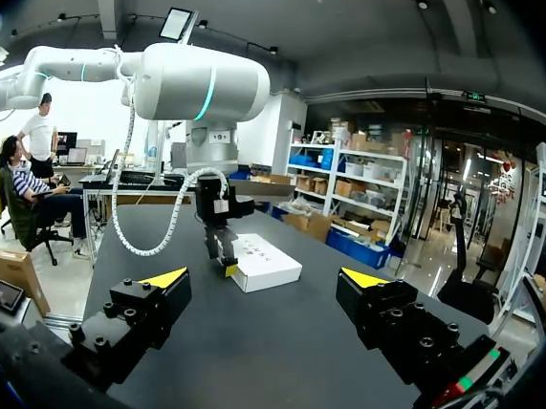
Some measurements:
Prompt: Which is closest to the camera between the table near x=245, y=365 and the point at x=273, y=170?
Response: The table near x=245, y=365

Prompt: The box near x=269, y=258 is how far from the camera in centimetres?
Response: 43.8 cm

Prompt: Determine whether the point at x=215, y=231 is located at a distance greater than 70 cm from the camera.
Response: No

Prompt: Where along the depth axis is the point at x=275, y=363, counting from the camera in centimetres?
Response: 20.3 cm

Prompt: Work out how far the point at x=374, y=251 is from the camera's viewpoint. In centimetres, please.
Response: 208.9 cm

